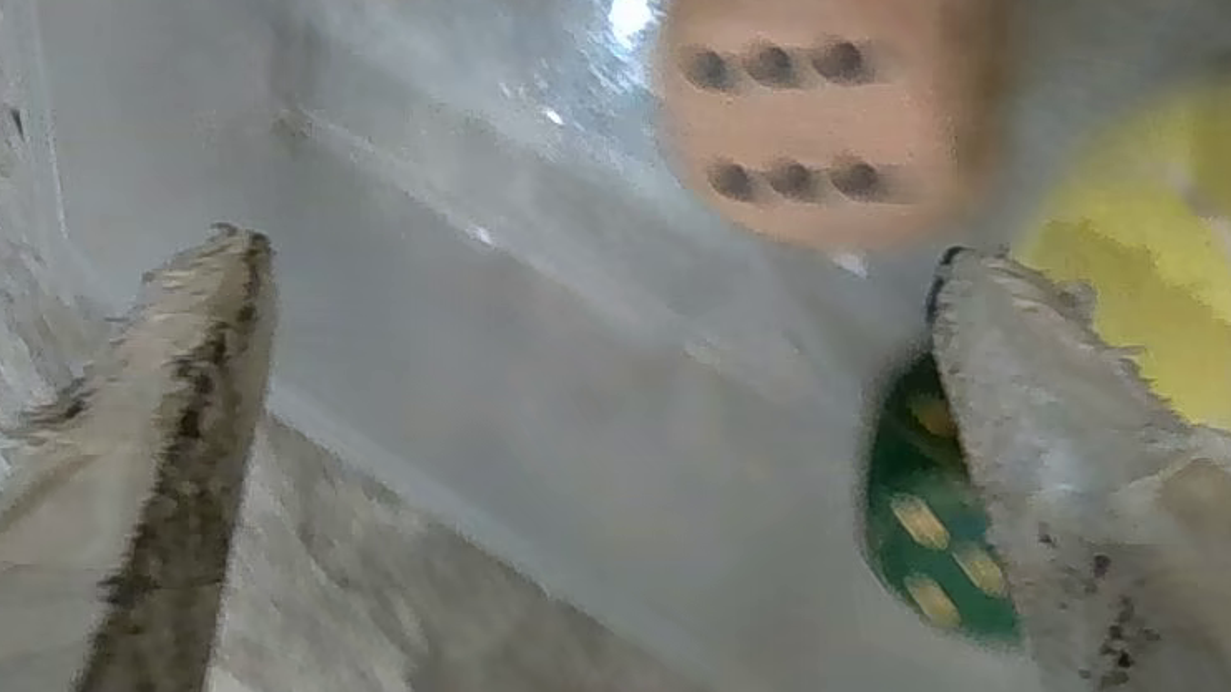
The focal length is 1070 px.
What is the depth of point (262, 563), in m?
0.505
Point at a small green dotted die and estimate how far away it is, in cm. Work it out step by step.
Pixel: (924, 515)
Edges: (883, 401), (956, 632)
Size in the image = √((956 - 883)² + (632 - 401)²) = 242 px
Physical size ≈ 5.3 cm
Depth = focal length · physical size / size in the image = 1070 · 5.3 / 242 = 23.4 cm
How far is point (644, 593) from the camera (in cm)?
26.0
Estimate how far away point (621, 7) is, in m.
0.252
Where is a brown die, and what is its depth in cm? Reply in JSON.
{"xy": [828, 50], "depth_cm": 17.8}
